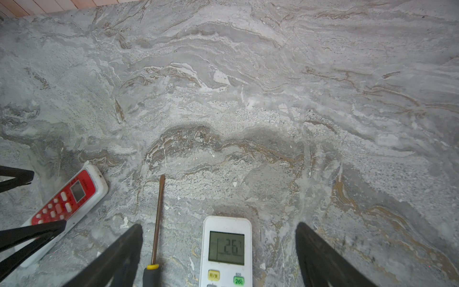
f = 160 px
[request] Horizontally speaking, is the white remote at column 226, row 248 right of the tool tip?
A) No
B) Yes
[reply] B) Yes
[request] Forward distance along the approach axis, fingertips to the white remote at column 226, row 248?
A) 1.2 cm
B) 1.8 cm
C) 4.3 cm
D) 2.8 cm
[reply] C) 4.3 cm
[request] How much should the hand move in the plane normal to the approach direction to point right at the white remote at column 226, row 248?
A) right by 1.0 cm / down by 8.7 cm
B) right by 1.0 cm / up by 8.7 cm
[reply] A) right by 1.0 cm / down by 8.7 cm
